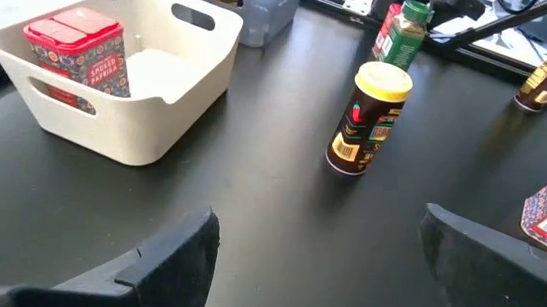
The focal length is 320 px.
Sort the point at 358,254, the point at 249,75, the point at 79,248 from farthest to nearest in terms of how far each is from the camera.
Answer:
the point at 249,75 → the point at 358,254 → the point at 79,248

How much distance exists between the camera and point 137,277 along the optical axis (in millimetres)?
61

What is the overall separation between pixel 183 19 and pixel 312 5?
33.6 cm

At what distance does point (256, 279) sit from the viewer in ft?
0.80

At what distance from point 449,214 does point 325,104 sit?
1.122 feet

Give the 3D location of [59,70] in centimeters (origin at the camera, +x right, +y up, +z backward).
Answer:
(-17.7, 6.9, -27.8)

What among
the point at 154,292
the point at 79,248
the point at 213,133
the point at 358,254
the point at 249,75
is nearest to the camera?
the point at 154,292

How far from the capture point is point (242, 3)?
18.35 inches

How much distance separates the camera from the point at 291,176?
32.4 cm

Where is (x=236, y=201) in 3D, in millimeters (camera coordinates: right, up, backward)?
(-33, -43, -291)

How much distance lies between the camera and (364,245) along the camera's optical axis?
282 mm

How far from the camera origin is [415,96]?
485 millimetres

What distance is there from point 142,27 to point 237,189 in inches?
9.86

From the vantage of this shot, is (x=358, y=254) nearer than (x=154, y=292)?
No

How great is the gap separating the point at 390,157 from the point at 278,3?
277 mm

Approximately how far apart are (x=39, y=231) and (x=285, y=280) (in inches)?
7.28

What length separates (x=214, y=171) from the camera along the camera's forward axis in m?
0.31

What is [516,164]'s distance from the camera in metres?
0.41

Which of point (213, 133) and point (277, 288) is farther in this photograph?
point (213, 133)

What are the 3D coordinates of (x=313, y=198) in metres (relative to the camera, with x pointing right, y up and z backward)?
(0.039, -0.043, -0.309)

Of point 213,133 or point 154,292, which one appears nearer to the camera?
point 154,292

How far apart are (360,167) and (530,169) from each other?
262 millimetres

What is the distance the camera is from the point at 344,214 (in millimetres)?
301
